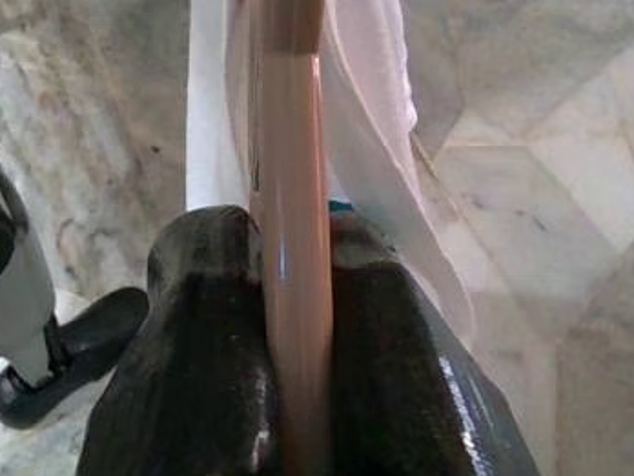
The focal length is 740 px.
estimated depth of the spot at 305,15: 6.8 centimeters
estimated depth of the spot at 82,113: 87.0 centimeters
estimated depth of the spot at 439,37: 92.6 centimeters
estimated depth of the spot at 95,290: 77.5 centimeters
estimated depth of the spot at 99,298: 77.2 centimeters
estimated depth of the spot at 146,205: 81.8 centimeters
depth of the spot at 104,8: 94.2 centimeters
